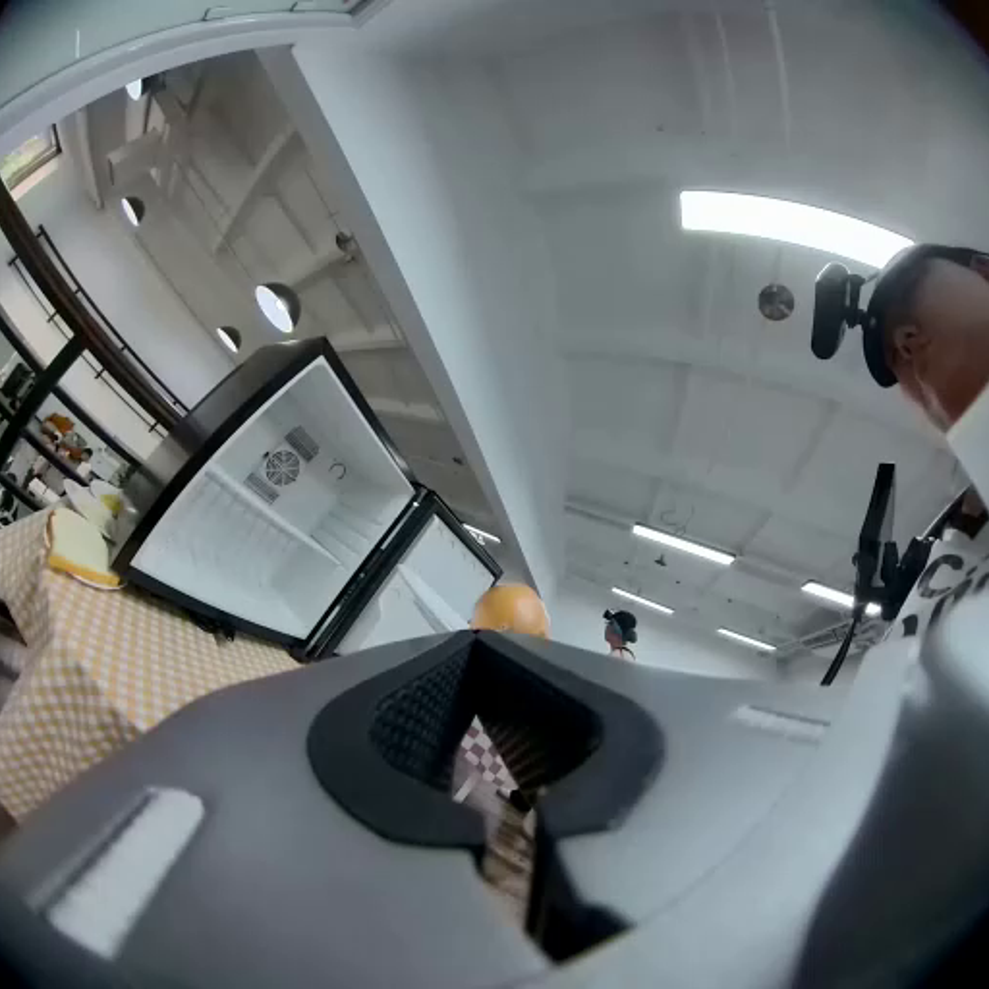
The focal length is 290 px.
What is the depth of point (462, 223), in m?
1.41
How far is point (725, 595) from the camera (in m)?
4.32
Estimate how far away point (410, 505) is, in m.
0.70
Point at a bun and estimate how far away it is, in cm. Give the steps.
Pixel: (508, 611)
Edge pixels: (475, 602), (546, 613)
Size in pixels = √((546 − 475)² + (613 − 602)²) = 72 px
Real size ≈ 5.8 cm
Distance from the camera = focal length × real size / size in pixels = 290 × 5.8 / 72 = 23.4 cm
